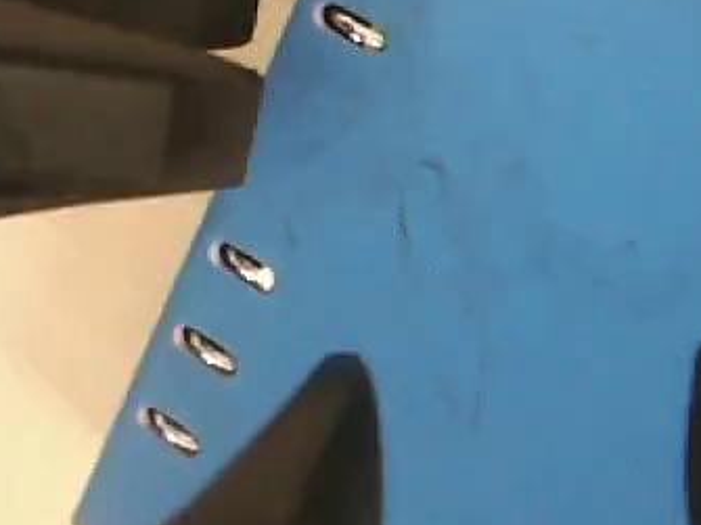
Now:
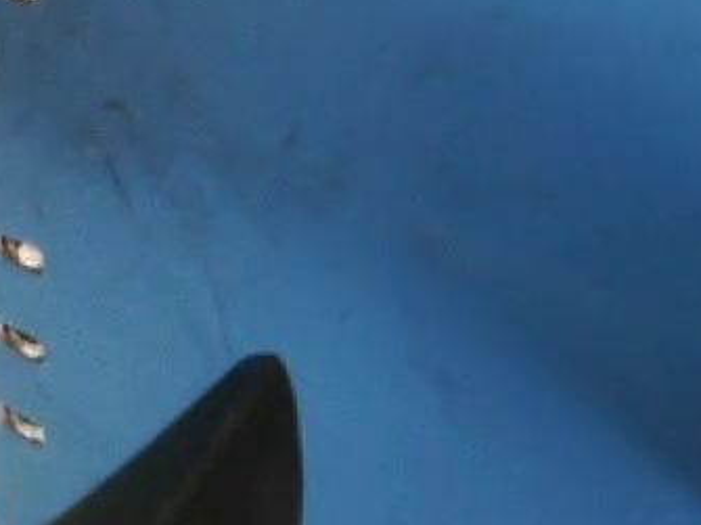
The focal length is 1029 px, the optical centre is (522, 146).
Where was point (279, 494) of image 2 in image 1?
on the gripper
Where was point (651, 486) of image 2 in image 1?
out of view
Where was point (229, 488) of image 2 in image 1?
on the gripper
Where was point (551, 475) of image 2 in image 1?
out of view
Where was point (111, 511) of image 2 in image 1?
on the gripper
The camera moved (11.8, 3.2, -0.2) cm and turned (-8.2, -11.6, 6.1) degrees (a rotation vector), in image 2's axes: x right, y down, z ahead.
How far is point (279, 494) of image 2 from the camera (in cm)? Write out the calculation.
Same point in image 1: it moves with the camera, so can't triangulate
Depth ≈ 11.1 cm
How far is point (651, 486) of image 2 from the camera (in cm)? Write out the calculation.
Same point in image 1: out of view, so can't triangulate
Depth ≈ 12.5 cm
